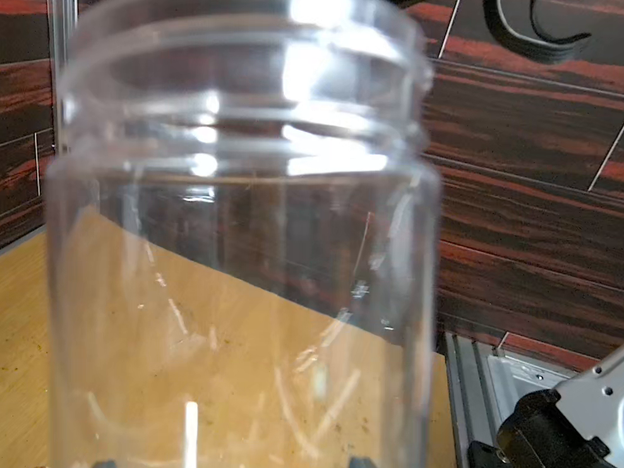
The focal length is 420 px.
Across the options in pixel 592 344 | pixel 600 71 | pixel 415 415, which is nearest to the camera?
pixel 415 415

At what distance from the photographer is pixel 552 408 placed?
0.401m

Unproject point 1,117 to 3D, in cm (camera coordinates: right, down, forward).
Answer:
(-47.6, -16.9, 57.2)

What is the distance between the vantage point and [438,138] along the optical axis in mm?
626

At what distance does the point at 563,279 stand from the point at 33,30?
0.855 metres

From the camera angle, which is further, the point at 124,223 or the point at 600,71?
the point at 600,71

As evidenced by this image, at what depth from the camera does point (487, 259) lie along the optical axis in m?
0.675

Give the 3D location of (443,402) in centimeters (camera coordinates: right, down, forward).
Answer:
(16.4, 20.7, 60.4)

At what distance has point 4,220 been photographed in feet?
2.021

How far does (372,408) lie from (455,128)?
0.597 m

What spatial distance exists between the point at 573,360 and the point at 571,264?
146 millimetres

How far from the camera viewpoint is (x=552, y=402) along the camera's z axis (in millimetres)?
406

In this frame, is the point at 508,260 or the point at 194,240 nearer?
the point at 194,240

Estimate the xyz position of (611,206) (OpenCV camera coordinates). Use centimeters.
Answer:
(36.4, -3.2, 62.8)

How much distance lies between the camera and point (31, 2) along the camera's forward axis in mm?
585

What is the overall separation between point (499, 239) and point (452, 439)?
0.871 ft

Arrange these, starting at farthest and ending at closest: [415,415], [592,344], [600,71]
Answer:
[592,344] > [600,71] > [415,415]

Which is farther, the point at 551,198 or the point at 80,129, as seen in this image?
the point at 551,198

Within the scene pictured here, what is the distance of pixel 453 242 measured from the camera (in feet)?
2.209

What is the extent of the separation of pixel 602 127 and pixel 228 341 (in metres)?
0.658

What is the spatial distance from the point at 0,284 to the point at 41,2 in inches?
16.62

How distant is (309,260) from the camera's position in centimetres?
5.8

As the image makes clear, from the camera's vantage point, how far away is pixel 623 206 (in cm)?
62.6
